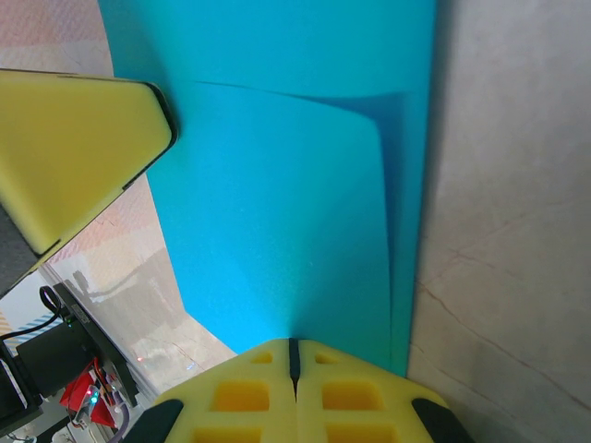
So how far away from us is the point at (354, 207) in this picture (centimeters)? About 6.0 cm
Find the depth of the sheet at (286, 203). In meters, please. About 0.072 m
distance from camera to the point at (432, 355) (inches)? About 2.5 in
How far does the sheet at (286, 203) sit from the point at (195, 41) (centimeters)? About 3.7 cm
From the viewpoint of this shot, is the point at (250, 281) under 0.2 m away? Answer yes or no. Yes
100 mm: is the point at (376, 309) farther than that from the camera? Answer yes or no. No
